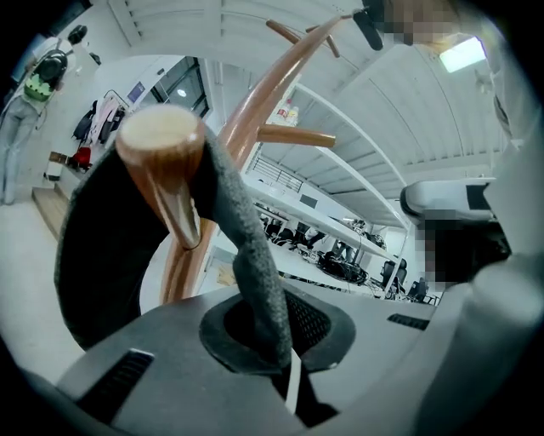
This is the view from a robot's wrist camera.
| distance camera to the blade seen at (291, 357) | Not in frame. |
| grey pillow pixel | Not found. |
